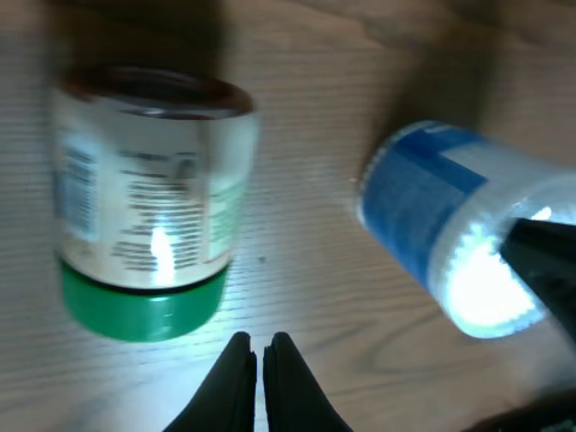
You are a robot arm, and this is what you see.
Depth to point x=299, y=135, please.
191mm.

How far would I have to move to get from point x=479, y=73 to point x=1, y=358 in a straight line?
290mm.

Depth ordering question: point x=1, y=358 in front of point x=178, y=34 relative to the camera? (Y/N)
N.

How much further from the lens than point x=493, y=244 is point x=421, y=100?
55mm.

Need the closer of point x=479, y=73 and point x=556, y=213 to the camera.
Point x=556, y=213.

